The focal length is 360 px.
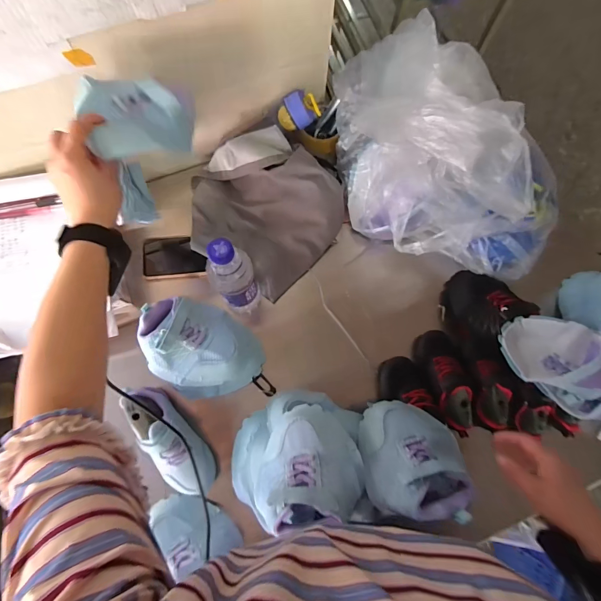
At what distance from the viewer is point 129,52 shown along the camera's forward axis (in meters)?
0.473

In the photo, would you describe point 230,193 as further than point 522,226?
Yes

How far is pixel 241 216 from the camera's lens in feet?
2.163

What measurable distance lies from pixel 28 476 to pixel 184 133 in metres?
0.379

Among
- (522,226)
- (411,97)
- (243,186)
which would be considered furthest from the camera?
(243,186)

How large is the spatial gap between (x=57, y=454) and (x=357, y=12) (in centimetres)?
171.9

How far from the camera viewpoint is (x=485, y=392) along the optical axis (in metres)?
0.553

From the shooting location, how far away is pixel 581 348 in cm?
52.7

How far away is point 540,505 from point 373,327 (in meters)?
0.327

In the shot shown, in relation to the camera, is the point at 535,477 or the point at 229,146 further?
the point at 229,146

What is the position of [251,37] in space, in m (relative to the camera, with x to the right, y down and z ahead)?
(-0.071, -0.380, 0.515)

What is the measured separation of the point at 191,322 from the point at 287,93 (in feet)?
1.394

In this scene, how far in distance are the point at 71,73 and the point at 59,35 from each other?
0.171 feet

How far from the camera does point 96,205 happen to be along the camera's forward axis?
1.254 ft

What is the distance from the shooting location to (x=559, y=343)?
1.753 ft

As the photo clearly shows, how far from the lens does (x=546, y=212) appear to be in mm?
562

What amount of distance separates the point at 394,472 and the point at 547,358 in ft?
0.974

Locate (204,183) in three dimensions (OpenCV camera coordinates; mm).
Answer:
(-183, -222, 677)

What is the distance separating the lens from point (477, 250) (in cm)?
62.5

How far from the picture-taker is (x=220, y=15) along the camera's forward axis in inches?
18.57

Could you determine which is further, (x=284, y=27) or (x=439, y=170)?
(x=284, y=27)

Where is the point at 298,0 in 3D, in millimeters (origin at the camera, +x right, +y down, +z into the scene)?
(-3, -410, 488)

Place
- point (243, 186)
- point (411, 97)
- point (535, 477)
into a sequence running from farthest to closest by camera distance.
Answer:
point (243, 186) > point (411, 97) > point (535, 477)
